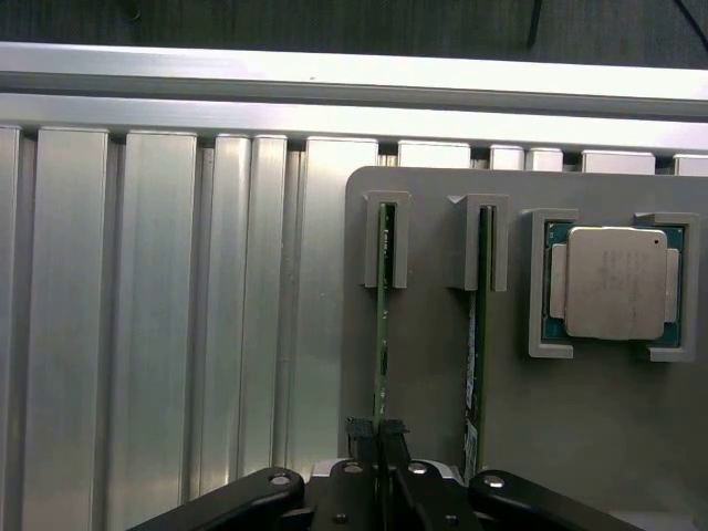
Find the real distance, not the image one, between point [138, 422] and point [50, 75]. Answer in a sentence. In the real scene, point [138, 422] and point [50, 75] are separated by 157 millimetres, point to point.
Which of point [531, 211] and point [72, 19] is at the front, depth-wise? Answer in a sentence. In the depth comparison of point [531, 211] and point [72, 19], the closer one is point [531, 211].
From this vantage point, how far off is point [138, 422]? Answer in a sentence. The range from the camera to point [138, 422] is 188 millimetres.
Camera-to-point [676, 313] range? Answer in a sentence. The z-distance from the camera to point [676, 313] is 168 millimetres.
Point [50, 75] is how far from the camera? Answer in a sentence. The distance between the lens and point [50, 75] is 190 millimetres.
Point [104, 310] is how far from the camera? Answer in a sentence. The distance between the lens and point [104, 310] is 190 millimetres.
